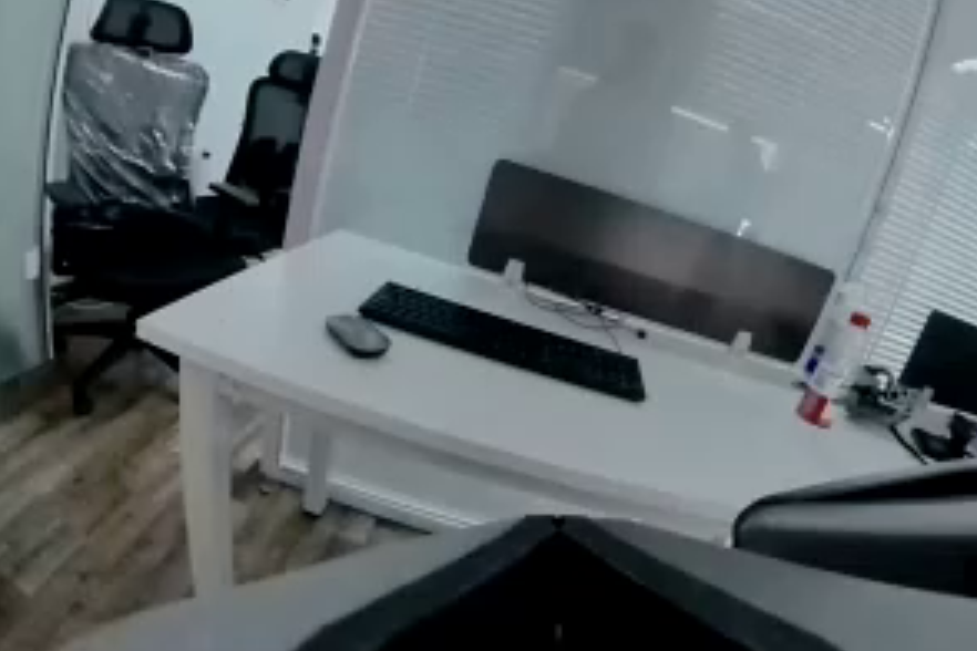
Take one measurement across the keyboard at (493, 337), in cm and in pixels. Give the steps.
Actual size ~ 43.3 cm
Opposite edges: (370, 299), (642, 384)
Size in pixels = sqrt((642 - 370)**2 + (384 - 299)**2) = 285 px
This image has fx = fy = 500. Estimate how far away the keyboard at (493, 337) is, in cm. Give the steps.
Depth = focal length * actual size / size in pixels = 500 * 43.3 / 285 = 76.0 cm
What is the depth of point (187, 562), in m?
0.915
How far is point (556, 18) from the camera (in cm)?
97.5
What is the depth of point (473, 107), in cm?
102.2
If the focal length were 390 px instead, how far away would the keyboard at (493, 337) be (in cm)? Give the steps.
Depth = focal length * actual size / size in pixels = 390 * 43.3 / 285 = 59.3 cm
